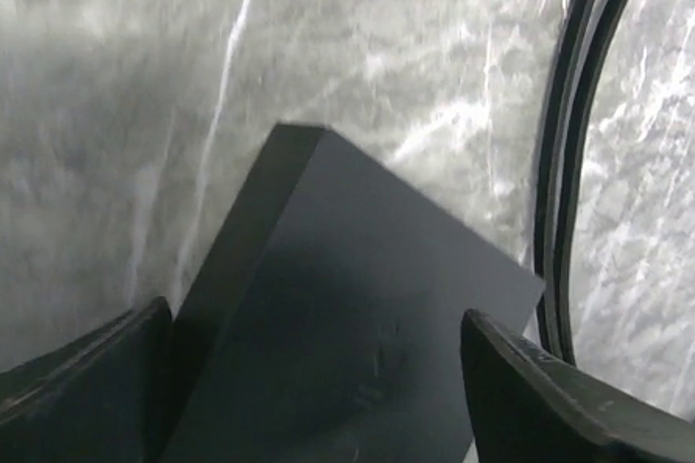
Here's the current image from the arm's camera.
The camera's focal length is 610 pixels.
Question: from the fingertips, is the switch port at (x=340, y=384) under 0.97 centimetres away
Answer: No

